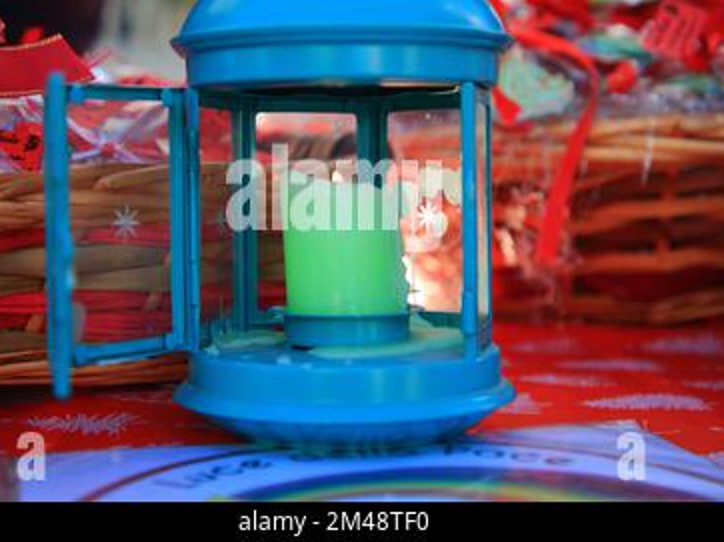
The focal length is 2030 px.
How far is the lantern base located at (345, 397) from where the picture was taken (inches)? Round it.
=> 29 inches, roughly.
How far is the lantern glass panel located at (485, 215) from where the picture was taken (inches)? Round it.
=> 31 inches, roughly.
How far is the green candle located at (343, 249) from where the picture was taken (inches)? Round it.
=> 31 inches, roughly.
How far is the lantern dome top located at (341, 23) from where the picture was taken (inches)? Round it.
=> 29 inches, roughly.
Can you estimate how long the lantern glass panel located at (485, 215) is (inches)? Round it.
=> I'd say 4 inches.
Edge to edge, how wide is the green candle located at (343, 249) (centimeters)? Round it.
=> Approximately 5 centimeters.
